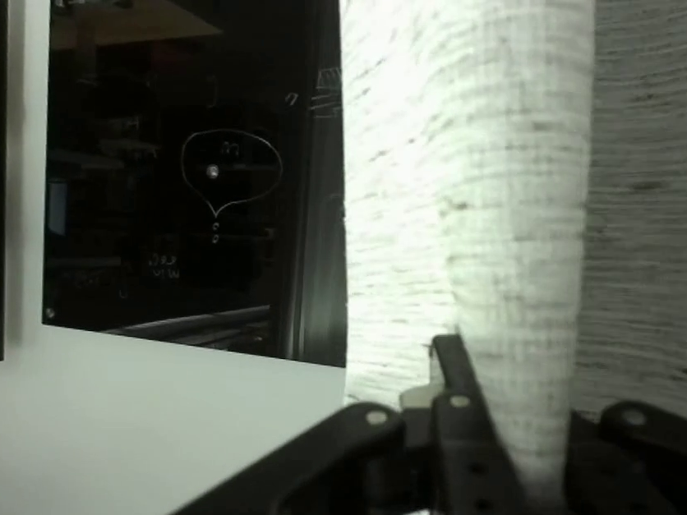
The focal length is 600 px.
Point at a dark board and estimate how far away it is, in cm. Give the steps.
Pixel: (188, 172)
Edge pixels: (193, 37), (193, 344)
Size in the image = 344 − 37 = 307 px
Real size ≈ 82.3 cm
Distance = focal length × real size / size in the image = 600 × 82.3 / 307 = 160.8 cm
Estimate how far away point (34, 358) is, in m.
1.832
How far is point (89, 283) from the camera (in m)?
1.760
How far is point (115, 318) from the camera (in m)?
1.740
